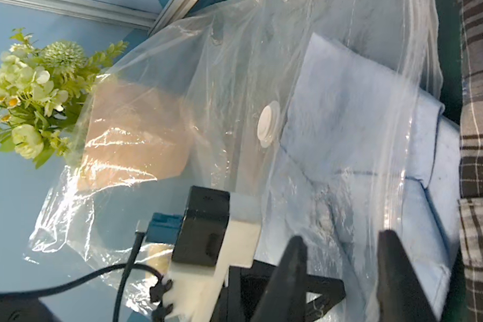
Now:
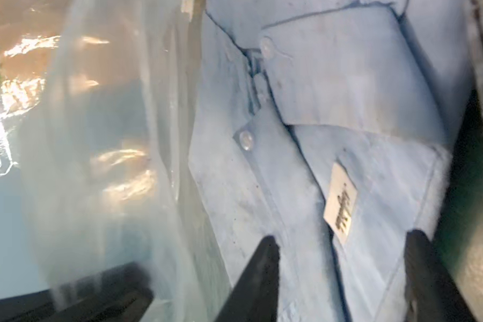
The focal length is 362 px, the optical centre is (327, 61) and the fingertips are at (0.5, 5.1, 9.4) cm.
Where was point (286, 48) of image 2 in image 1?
[350, 190]
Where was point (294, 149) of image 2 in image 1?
[345, 259]
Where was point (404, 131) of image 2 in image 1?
[425, 256]
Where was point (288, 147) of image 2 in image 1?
[340, 256]
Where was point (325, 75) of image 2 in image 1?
[377, 213]
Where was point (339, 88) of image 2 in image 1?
[387, 224]
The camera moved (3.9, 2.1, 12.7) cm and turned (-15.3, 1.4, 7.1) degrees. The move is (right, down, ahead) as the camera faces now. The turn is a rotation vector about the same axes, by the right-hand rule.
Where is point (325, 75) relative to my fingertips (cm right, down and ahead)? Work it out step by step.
Match in image 1: (377, 213)
Lens distortion: small
Without the rotation = (377, 213) rotated by (15.3, -1.4, -7.1) degrees = (376, 102)
Parallax in x = 376 - 325 = 51 px
Pixels from centre = 376 - 327 = 49 px
Depth = (focal length × move right - pixels from centre × move ahead) / parallax = (362 × 3.9 - 49 × 12.7) / 51 = (1411.8 - 622.3) / 51 = 789.5 / 51 = 15.5 cm
Right of the camera = (x - centre x) × depth / focal length = (325 - 327) × 15.5 / 362 = -0.1 cm
Down from the camera = (y - centre y) × depth / focal length = (75 - 61) × 15.5 / 362 = 0.6 cm
Offset = (right, down, depth) - fingertips = (-0.1, 0.6, 15.5) - (0.5, 5.1, 9.4) = (-0.6, -4.5, 6.1) cm
If I closed now, would that point be between the fingertips? no
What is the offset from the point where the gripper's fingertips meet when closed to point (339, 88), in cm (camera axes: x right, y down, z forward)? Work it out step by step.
Match in image 1: (387, 224)
Lens distortion: small
Without the rotation = (387, 224) rotated by (15.3, -1.4, -7.1) degrees = (386, 111)
Parallax in x = 386 - 339 = 47 px
Pixels from centre = 386 - 327 = 59 px
Depth = (focal length × move right - pixels from centre × move ahead) / parallax = (362 × 3.9 - 59 × 12.7) / 47 = (1411.8 - 749.3) / 47 = 662.5 / 47 = 14.1 cm
Right of the camera = (x - centre x) × depth / focal length = (339 - 327) × 14.1 / 362 = 0.5 cm
Down from the camera = (y - centre y) × depth / focal length = (88 - 61) × 14.1 / 362 = 1.1 cm
Offset = (right, down, depth) - fingertips = (0.5, 1.1, 14.1) - (0.5, 5.1, 9.4) = (0.0, -4.0, 4.7) cm
If I closed now, would that point be between the fingertips? no
